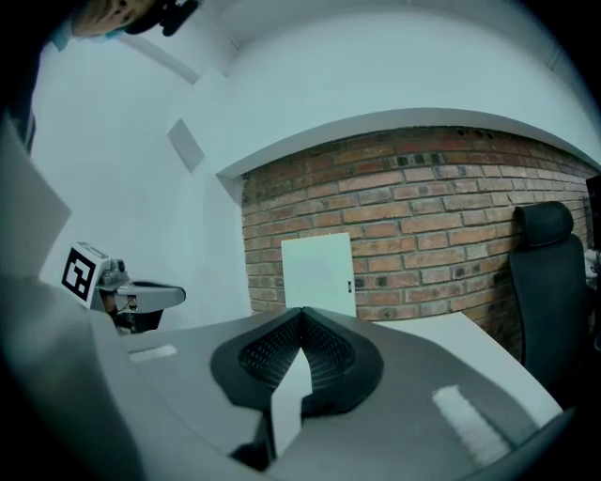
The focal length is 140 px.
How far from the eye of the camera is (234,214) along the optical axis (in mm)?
640

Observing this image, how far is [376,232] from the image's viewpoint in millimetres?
444

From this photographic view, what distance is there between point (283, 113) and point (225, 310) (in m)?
0.82

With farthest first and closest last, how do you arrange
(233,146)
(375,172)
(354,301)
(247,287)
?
(247,287)
(233,146)
(375,172)
(354,301)

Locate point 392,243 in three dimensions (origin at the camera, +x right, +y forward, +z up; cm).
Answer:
(29.6, 42.1, -1.8)

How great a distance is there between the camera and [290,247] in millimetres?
491

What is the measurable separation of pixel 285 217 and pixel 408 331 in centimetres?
60.2

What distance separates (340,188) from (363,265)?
11.26 inches

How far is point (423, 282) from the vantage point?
0.37 metres

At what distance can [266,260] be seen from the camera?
1.987 feet

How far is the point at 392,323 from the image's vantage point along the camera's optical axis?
15.43 inches

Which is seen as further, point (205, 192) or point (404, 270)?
point (205, 192)

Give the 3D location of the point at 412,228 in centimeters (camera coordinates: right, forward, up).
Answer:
(35.9, 39.6, 3.1)

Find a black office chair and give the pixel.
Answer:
[546, 283]

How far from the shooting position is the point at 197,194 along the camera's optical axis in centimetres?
51.7

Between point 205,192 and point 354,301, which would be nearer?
point 354,301

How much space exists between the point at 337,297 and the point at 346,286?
4.8 centimetres

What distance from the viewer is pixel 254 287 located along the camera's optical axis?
630 mm
